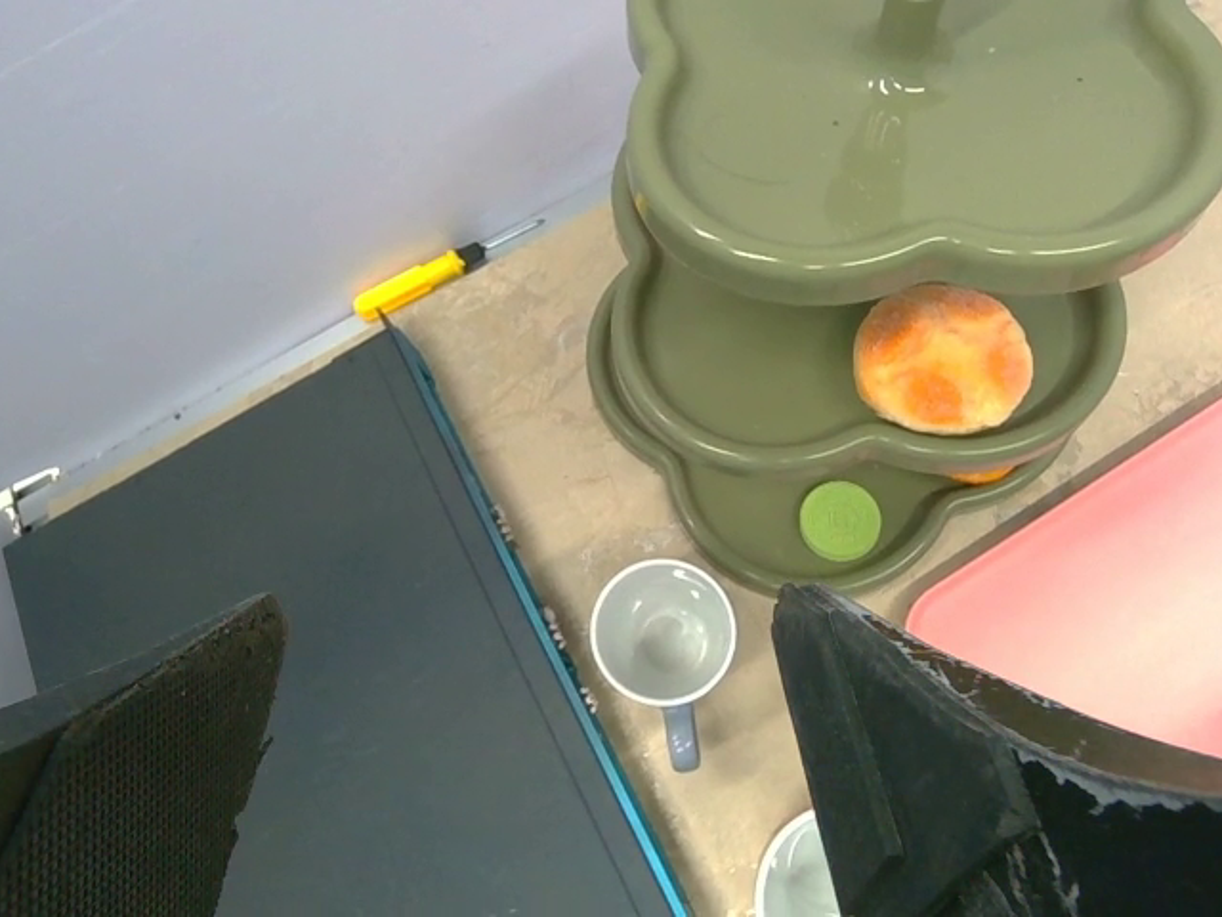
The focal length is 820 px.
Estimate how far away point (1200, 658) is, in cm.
42.0
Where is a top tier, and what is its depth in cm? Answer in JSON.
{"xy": [986, 144], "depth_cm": 25.6}
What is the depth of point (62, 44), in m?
0.365
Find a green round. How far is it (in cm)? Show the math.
Pixel: (839, 514)
Edges: (799, 521), (881, 521)
Apparent size = 881 − 799 = 82 px
Real size ≈ 4.5 cm
Distance from the camera = focal length × real size ÷ apparent size = 820 × 4.5 ÷ 82 = 45.0 cm
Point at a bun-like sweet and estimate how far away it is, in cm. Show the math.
Pixel: (940, 342)
Edges: (854, 360), (1032, 360)
Apparent size = 1032 − 854 = 178 px
Real size ≈ 6.7 cm
Distance from the camera = focal length × real size ÷ apparent size = 820 × 6.7 ÷ 178 = 30.9 cm
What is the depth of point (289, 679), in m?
0.459
